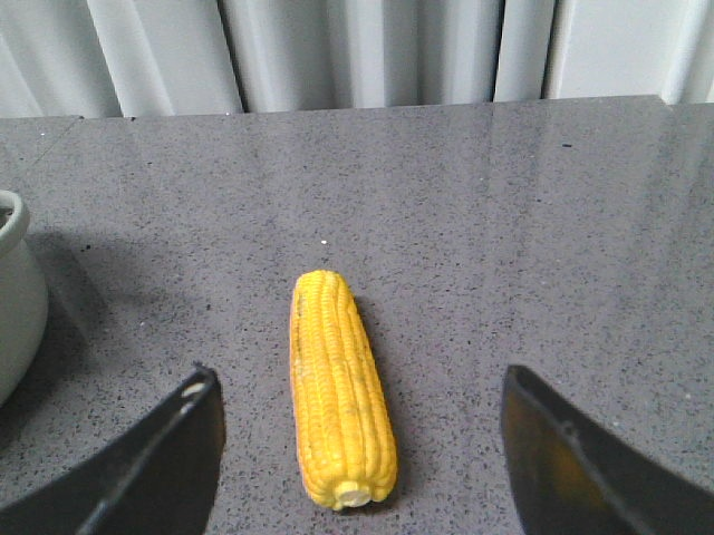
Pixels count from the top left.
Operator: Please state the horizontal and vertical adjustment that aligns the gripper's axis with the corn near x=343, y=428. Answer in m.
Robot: left by 0.008 m; down by 0.104 m
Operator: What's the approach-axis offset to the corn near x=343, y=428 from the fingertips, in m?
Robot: roughly 0.125 m
